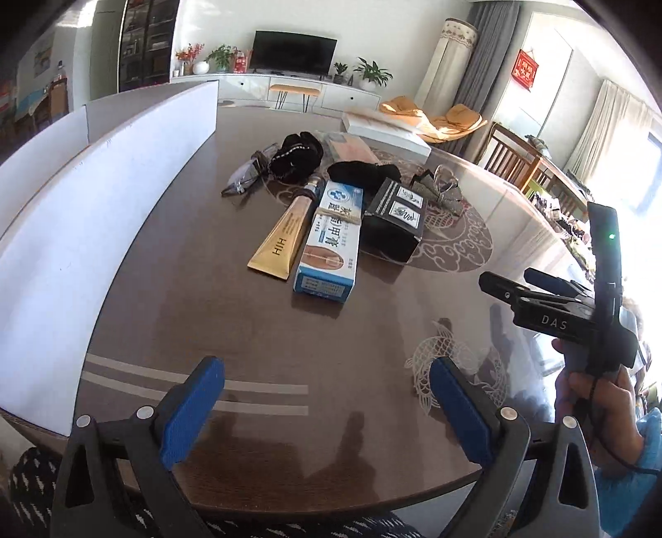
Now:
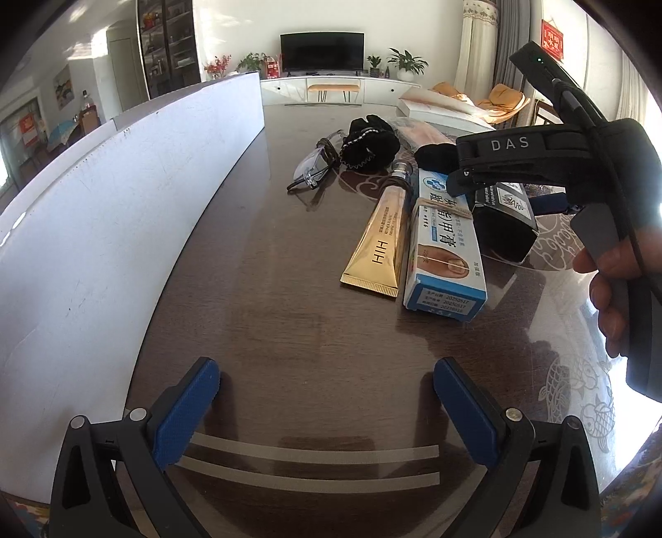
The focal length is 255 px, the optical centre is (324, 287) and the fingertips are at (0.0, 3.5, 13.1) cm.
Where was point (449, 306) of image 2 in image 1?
[325, 290]
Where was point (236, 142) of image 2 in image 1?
[188, 147]
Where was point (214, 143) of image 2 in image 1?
[170, 149]
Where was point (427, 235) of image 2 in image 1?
[315, 237]
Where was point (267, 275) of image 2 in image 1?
[198, 260]
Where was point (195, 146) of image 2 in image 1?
[155, 152]
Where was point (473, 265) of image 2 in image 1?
[347, 260]
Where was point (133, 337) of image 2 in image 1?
[95, 303]
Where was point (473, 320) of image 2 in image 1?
[348, 301]
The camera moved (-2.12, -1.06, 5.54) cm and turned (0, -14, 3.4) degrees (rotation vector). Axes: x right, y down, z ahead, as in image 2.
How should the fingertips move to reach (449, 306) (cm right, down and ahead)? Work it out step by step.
In image 1: (325, 290)
Lens distortion: too large to triangulate
Depth ~ 12.0 cm
Right of the camera ~ 6.4 cm
Down from the camera ~ 1.0 cm
From the fingertips = (right, down, depth) - fingertips = (6.4, 1.0, 12.0) - (0.0, 3.5, 13.1) = (6.4, -2.5, -1.1) cm
Would the fingertips close on that exact spot? no
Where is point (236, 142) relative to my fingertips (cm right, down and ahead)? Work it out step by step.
In image 1: (188, 147)
Lens distortion: too large to triangulate
Depth ~ 25.0 cm
Right of the camera ~ -10.2 cm
Down from the camera ~ -16.8 cm
From the fingertips = (right, down, depth) - fingertips = (-10.2, -16.8, 25.0) - (0.0, 3.5, 13.1) = (-10.2, -20.3, 11.9) cm
Would the fingertips close on that exact spot? no
